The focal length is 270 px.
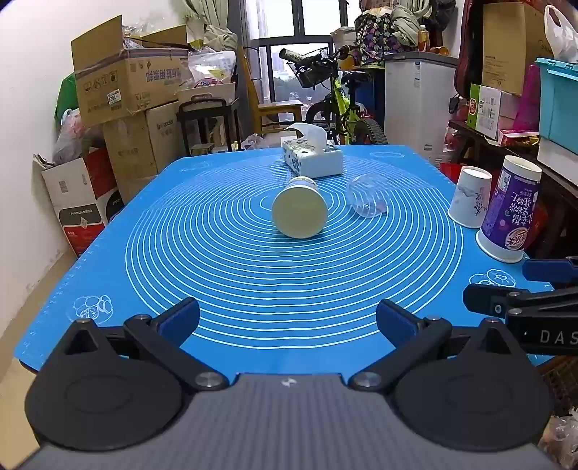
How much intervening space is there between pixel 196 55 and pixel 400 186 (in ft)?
2.931

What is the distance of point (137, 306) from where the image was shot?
0.848 feet

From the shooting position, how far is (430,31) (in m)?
1.447

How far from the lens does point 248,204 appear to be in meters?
0.439

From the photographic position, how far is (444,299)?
0.238m

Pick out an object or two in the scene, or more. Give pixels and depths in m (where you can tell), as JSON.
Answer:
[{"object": "white cup", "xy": [469, 197], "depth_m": 0.324}, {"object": "cream paper cup", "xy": [299, 209], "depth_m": 0.328}, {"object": "purple cup", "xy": [509, 209], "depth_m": 0.245}, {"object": "clear plastic cup", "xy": [368, 201]}, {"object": "bicycle", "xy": [339, 105]}, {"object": "tissue box", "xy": [313, 157], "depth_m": 0.487}]

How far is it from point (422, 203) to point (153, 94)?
0.907 meters

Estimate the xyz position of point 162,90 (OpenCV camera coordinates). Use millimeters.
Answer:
(-471, -541, 816)

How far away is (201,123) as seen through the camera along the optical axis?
1187 mm

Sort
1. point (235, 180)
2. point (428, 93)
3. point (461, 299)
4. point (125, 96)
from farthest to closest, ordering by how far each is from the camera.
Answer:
point (428, 93) > point (125, 96) > point (235, 180) > point (461, 299)

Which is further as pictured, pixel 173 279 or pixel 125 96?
pixel 125 96

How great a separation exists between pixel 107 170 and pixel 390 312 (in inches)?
45.78

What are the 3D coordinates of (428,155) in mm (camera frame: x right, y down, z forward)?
(809, -473, 1373)

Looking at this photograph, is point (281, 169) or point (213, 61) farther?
point (213, 61)

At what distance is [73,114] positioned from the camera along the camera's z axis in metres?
0.797

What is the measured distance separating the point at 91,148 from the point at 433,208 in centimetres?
118.3

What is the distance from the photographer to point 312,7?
88.98 inches

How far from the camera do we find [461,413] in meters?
0.041
